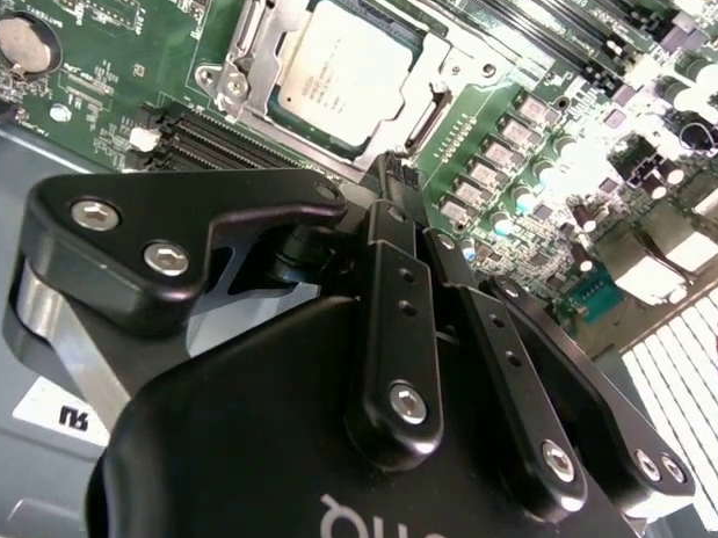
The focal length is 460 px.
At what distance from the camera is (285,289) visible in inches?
4.58

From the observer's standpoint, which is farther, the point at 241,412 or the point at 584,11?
the point at 584,11

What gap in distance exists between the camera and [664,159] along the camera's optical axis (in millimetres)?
179

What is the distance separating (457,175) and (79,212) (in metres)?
0.159

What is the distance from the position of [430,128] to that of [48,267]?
147 millimetres

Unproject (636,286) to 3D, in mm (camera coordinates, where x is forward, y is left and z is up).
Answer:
(194, -117, -8)

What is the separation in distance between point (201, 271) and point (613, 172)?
18.5 centimetres

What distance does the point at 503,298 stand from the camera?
0.411ft

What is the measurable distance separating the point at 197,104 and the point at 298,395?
0.526ft

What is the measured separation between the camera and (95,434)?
13.6cm

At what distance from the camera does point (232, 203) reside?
9.5 centimetres

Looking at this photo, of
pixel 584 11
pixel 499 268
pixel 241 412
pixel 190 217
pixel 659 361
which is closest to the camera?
pixel 241 412

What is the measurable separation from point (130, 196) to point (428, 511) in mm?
71

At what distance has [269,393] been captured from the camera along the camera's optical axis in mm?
68

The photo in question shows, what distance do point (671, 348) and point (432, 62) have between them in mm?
150

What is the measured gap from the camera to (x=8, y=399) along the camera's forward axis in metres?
0.131

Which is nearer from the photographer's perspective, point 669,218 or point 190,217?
point 190,217

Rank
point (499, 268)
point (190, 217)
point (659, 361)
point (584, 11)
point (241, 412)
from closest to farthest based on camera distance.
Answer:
point (241, 412) < point (190, 217) < point (584, 11) < point (659, 361) < point (499, 268)

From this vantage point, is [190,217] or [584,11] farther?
[584,11]

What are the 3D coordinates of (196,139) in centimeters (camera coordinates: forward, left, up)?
(19.7, 7.0, 5.6)

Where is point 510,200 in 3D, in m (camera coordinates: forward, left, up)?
(0.207, -0.068, 0.031)

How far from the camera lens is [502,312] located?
0.110 meters

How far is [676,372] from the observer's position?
0.596 feet
